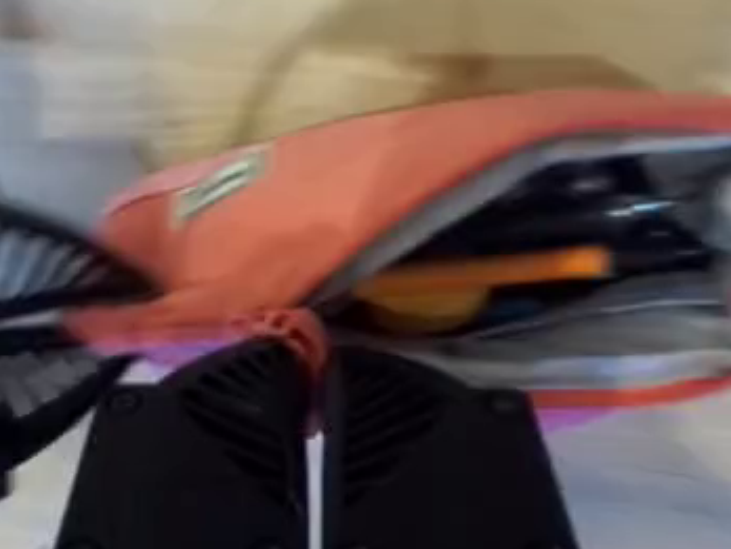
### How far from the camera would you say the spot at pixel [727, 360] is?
About 23.6 centimetres from the camera.

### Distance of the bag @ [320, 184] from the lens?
The camera is 21.9 centimetres from the bag @ [320, 184].

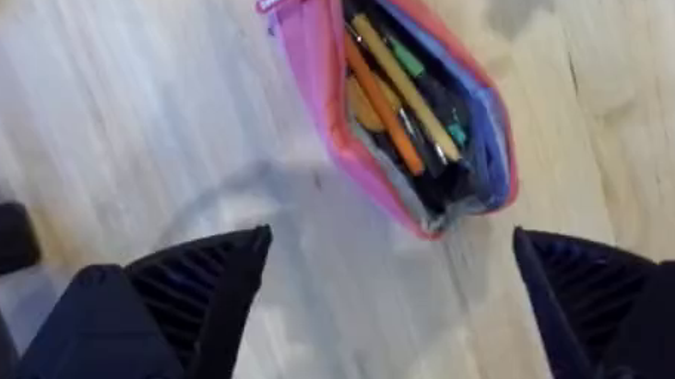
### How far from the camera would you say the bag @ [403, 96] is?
About 35.9 centimetres from the camera.

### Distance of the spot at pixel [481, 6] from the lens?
The camera is 39.1 centimetres from the spot at pixel [481, 6].

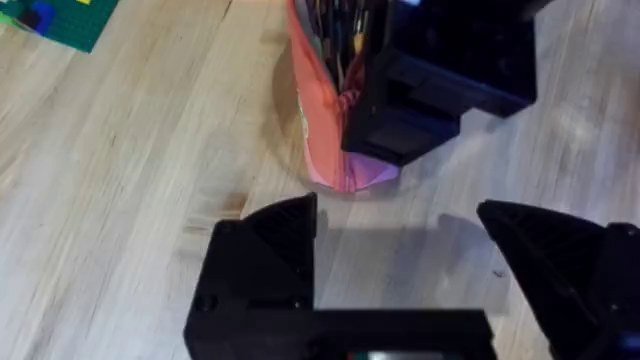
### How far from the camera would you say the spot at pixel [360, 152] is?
About 21.3 centimetres from the camera.

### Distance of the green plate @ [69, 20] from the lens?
The camera is 38.0 centimetres from the green plate @ [69, 20].

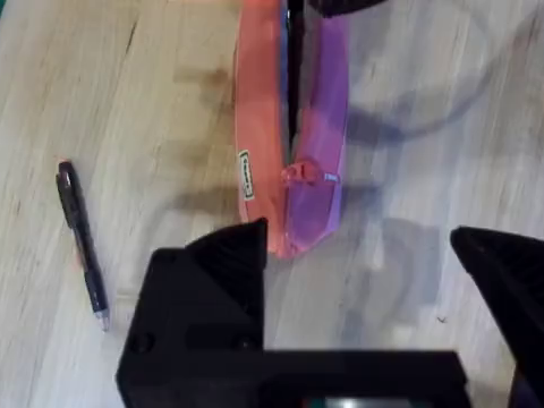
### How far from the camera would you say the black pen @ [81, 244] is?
About 33.9 centimetres from the camera.

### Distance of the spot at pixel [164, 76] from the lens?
The camera is 35.7 centimetres from the spot at pixel [164, 76].

